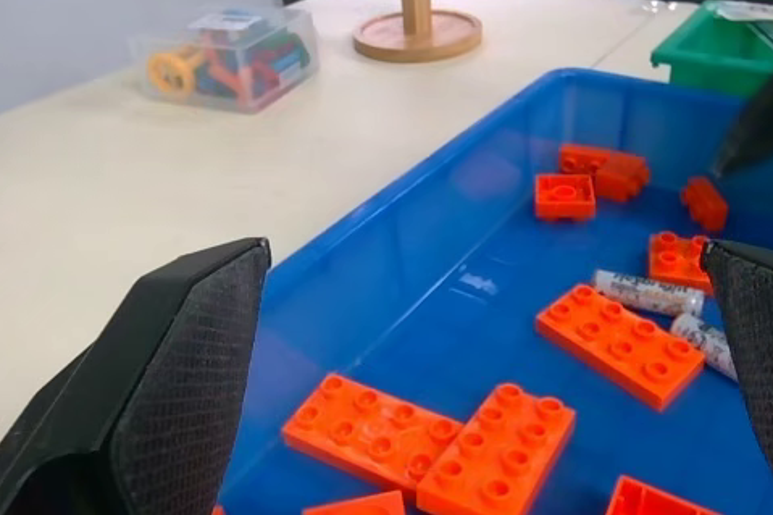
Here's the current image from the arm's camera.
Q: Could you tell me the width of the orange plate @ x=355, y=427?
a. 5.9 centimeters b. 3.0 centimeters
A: b
